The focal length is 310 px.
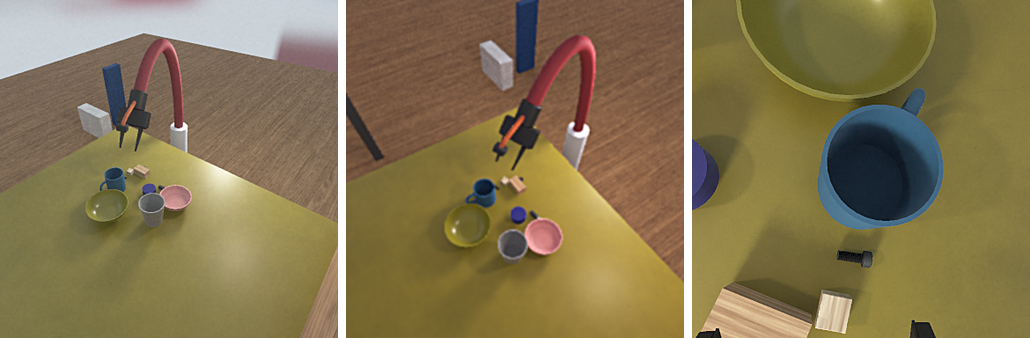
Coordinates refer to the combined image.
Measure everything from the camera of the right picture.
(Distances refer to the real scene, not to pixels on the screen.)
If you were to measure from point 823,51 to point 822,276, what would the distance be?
0.629 feet

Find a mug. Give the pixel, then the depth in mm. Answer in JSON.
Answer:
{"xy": [880, 167], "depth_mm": 259}

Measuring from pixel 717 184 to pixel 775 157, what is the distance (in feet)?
0.16

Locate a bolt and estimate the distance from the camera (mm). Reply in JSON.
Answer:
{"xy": [856, 257], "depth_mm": 234}

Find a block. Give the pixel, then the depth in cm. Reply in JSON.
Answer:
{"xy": [756, 316], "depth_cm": 19.7}

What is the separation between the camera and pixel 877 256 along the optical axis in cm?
24.6

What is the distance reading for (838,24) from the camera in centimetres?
28.2

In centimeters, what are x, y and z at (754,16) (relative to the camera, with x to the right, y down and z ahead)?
(-8.4, -11.9, 23.9)

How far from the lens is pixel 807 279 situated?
0.23 meters

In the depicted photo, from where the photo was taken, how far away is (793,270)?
0.23m

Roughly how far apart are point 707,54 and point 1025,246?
1.055ft

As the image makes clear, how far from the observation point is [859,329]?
0.762 ft

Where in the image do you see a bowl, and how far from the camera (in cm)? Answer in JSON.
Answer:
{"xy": [840, 43], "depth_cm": 27.8}

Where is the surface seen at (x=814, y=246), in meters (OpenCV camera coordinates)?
(-0.037, 0.060, 0.240)

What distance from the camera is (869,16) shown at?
0.29 m

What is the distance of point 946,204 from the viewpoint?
266 mm

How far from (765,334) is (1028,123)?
289mm

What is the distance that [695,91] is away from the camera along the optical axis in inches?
9.86
